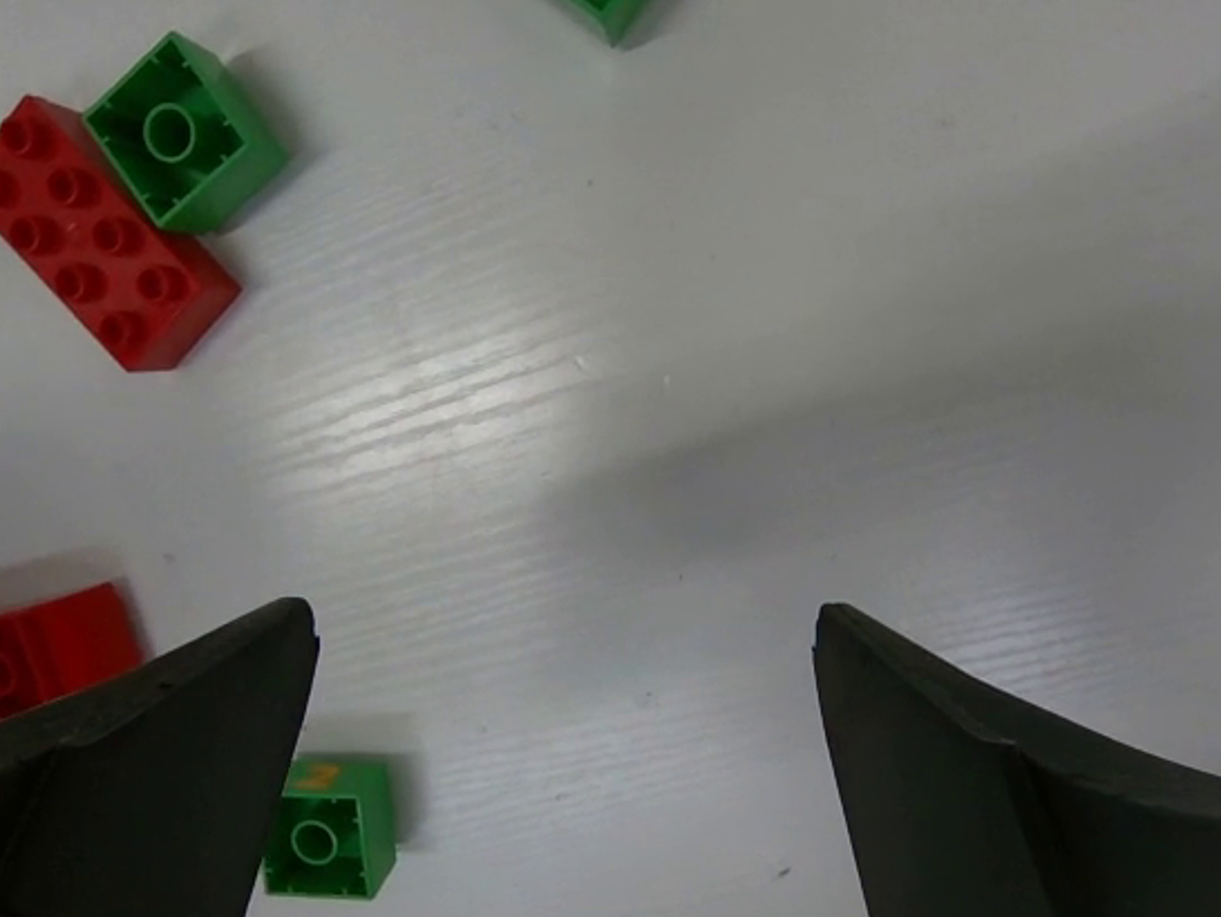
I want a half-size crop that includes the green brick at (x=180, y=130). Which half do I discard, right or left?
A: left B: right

B

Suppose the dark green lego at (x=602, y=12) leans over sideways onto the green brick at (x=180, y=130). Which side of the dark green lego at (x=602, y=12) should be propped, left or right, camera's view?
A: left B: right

A

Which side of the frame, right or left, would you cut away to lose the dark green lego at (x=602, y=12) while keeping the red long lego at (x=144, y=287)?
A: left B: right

B

